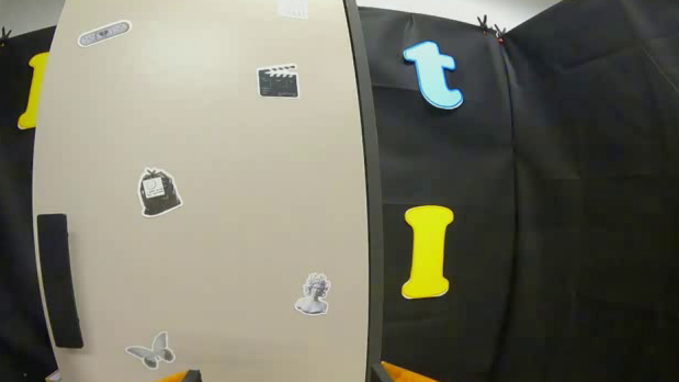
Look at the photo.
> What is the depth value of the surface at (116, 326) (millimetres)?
274 millimetres
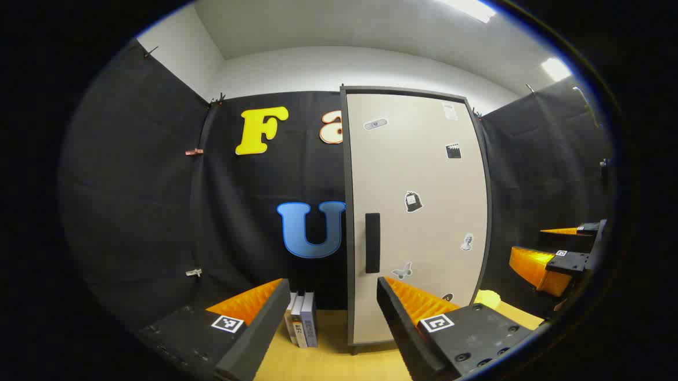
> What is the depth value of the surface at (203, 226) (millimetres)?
762 millimetres
